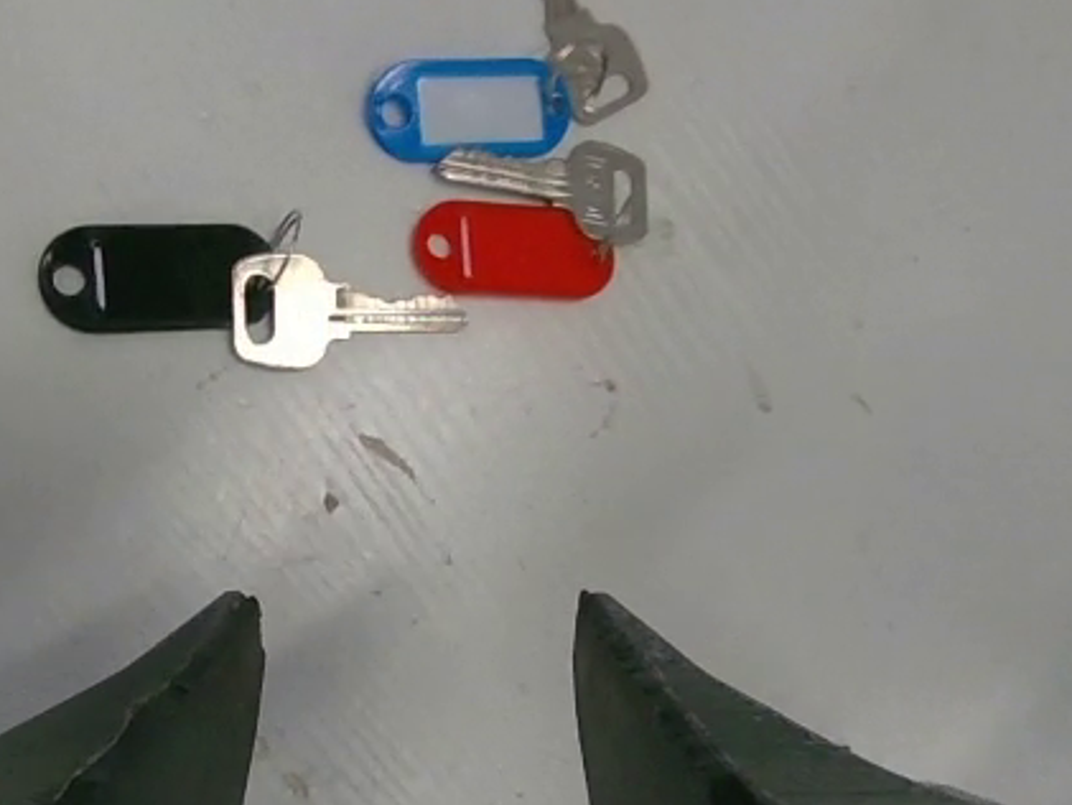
(1) If a caption for this image read 'the black-tagged key @ x=110, y=276 is on the left, the blue tag @ x=395, y=110 is on the right', would the caption contain an error?
[A] yes
[B] no
Solution: [B]
(2) Panning which way, left or right, would be a mistake if you want the black-tagged key @ x=110, y=276 centred in the shot?
[A] right
[B] left
Solution: [A]
